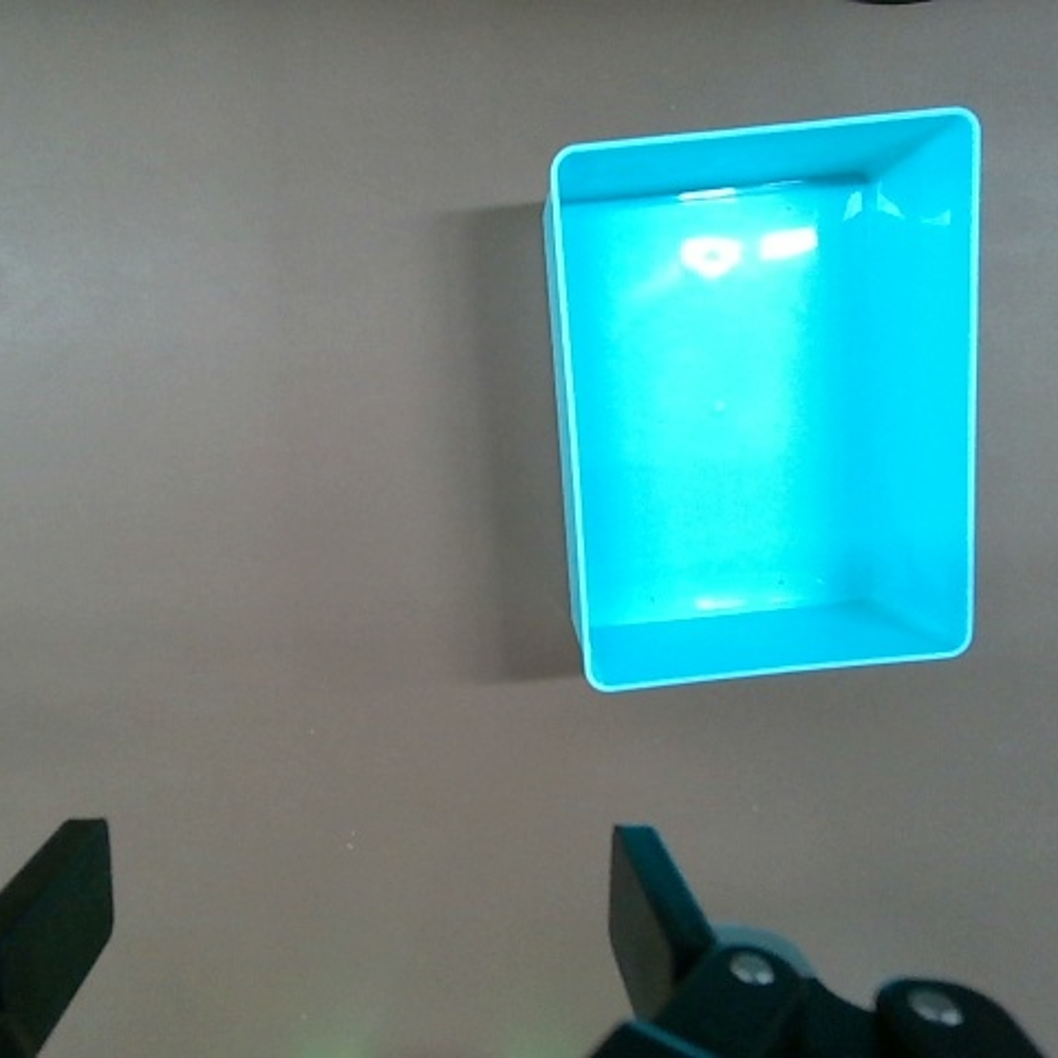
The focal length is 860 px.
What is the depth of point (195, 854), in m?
0.654
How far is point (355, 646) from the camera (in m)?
0.626
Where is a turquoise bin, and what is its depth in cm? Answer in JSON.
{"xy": [765, 397], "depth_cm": 59.7}
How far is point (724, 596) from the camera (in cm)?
62.2
